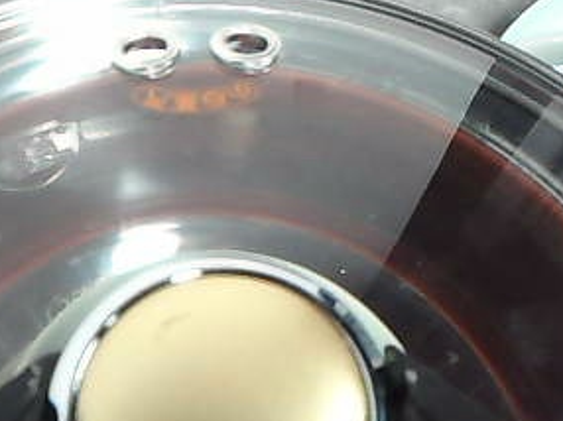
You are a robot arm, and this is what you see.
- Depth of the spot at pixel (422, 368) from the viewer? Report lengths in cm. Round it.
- 12 centimeters
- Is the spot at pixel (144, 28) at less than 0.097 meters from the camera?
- no
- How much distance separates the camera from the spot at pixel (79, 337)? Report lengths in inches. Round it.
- 5 inches
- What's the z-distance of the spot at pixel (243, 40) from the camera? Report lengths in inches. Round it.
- 9 inches
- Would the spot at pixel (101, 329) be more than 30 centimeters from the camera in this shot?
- no
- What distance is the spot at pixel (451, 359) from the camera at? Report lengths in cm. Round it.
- 25 centimeters
